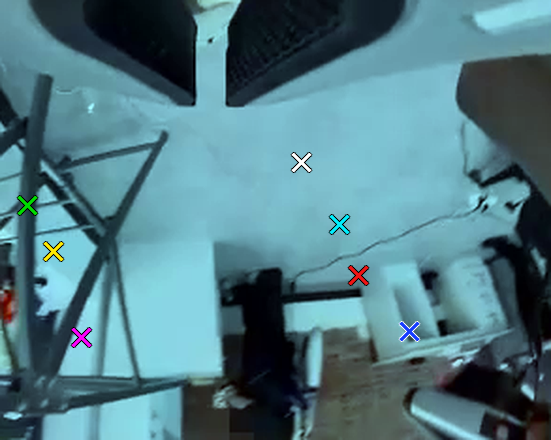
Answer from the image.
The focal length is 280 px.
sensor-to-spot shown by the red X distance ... 226 cm
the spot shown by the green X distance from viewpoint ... 30 cm
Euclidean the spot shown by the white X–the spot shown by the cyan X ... 56 cm
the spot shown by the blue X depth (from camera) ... 213 cm
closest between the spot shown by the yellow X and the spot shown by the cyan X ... the spot shown by the yellow X
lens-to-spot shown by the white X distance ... 115 cm
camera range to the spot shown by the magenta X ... 120 cm
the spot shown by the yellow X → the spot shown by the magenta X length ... 58 cm
